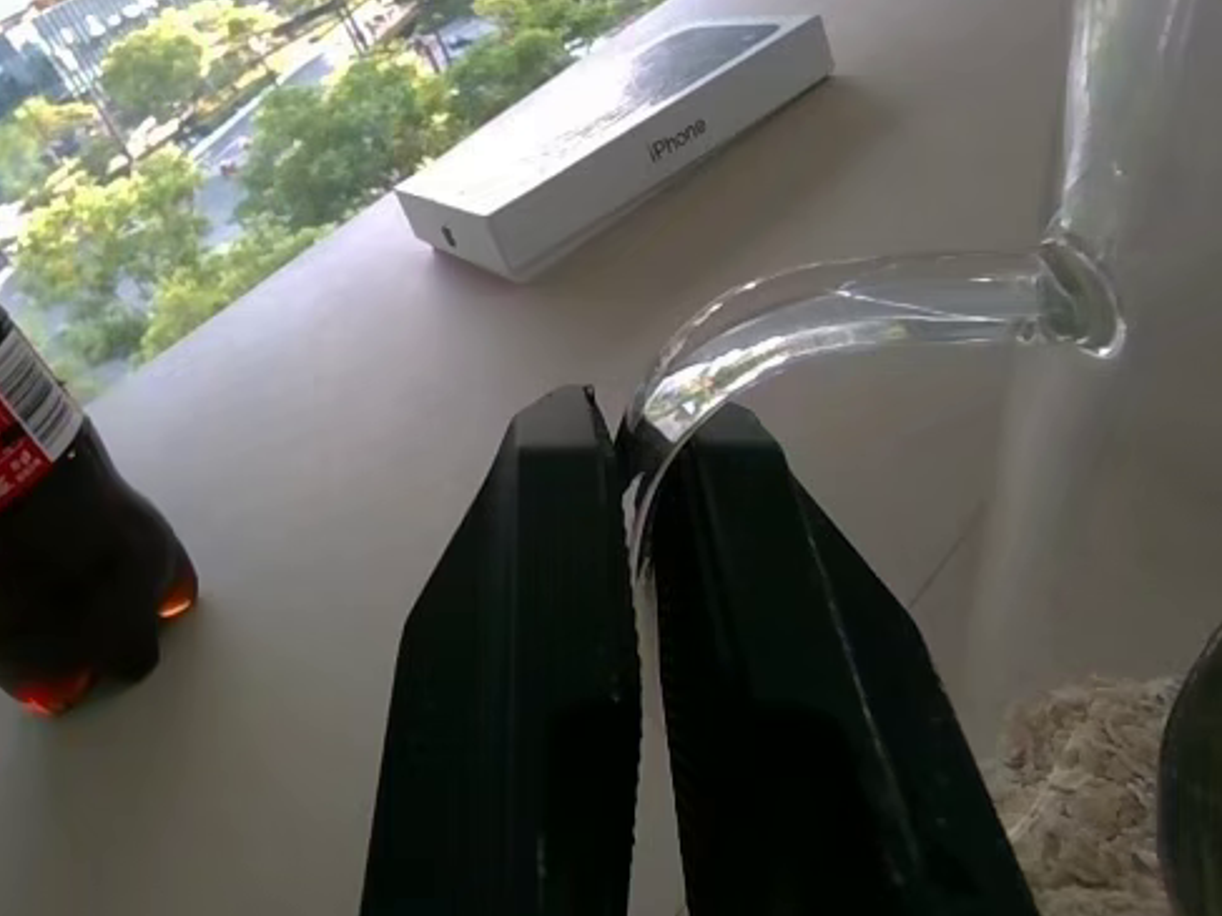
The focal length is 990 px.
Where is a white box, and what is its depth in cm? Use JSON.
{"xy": [505, 212], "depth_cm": 36.0}
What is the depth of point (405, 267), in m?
0.434
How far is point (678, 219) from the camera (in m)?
0.366
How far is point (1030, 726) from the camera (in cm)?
14.2
